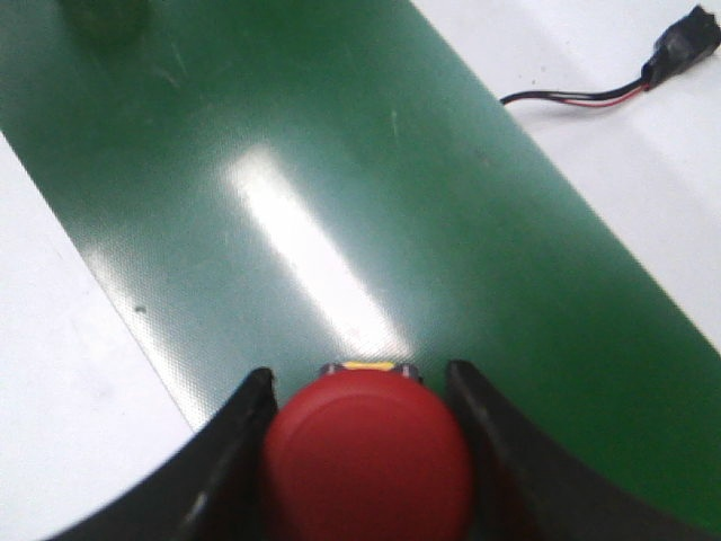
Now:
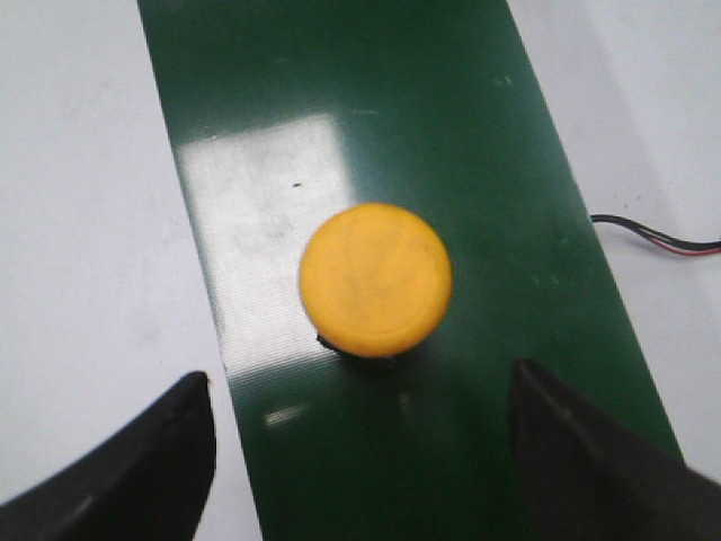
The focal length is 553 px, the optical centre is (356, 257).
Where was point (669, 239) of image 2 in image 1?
[586, 95]
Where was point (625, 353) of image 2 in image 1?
[573, 210]
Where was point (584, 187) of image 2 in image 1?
[486, 79]
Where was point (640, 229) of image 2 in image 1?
[551, 95]
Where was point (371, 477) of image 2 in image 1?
hidden
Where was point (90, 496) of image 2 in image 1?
on the gripper
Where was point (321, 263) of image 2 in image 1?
moved
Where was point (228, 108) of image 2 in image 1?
[78, 120]
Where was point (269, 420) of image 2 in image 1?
hidden
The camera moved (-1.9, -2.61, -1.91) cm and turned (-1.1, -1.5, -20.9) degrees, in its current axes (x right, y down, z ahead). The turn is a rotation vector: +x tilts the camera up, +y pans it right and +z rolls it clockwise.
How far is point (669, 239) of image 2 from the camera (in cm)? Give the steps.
Same point in image 1: (586, 95)
Lens distortion: small
Without the rotation = (586, 95) rotated by (1.1, 1.5, 20.9) degrees = (649, 179)
Shift in y = 179 - 239 = -60 px
Pixels from centre = 179 - 257 = -78 px
Depth = (focal length · move down - pixels from centre · move ahead) / shift = (553 · (-2.61) - (-78) · (-1.91)) / (-60) = (-1443.33 - 148.98) / (-60) = -1592.31 / (-60) = 26.5 cm
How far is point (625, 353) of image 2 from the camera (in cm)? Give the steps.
Same point in image 1: (573, 210)
Lens distortion: small
Without the rotation = (573, 210) rotated by (1.1, 1.5, 20.9) degrees = (594, 283)
Shift in y = 283 - 353 = -70 px
Pixels from centre = 283 - 257 = 26 px
Depth = (focal length · move down - pixels from centre · move ahead) / shift = (553 · (-2.61) - 26 · (-1.91)) / (-70) = (-1443.33 - (-49.66)) / (-70) = -1393.67 / (-70) = 19.9 cm
